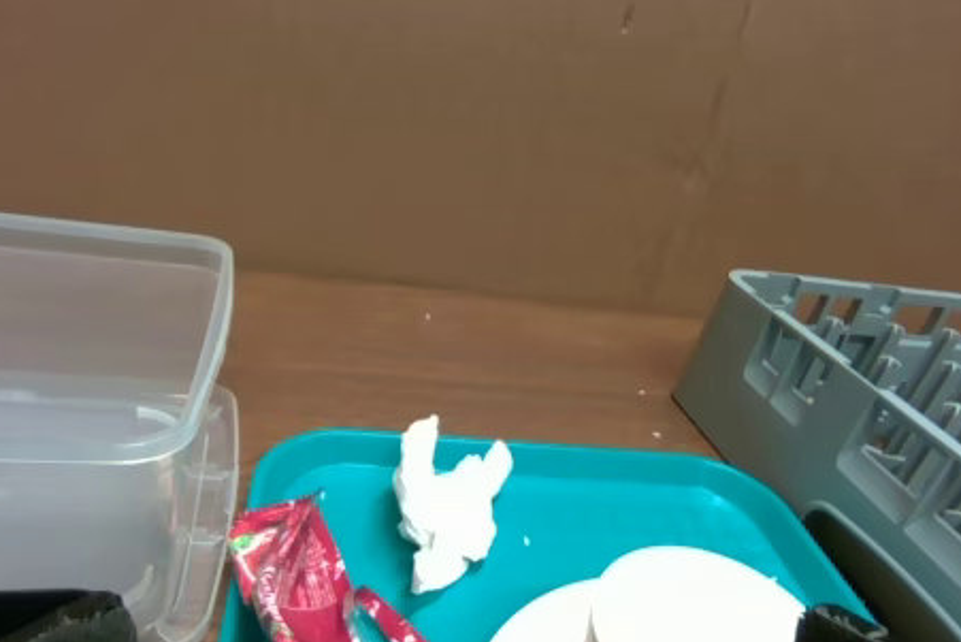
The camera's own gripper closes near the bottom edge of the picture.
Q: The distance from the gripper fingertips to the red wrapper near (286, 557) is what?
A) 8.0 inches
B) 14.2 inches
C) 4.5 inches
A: A
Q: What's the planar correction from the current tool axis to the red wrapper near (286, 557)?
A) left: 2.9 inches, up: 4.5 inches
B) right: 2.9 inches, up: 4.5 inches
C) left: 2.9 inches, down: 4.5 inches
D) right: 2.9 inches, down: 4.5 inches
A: C
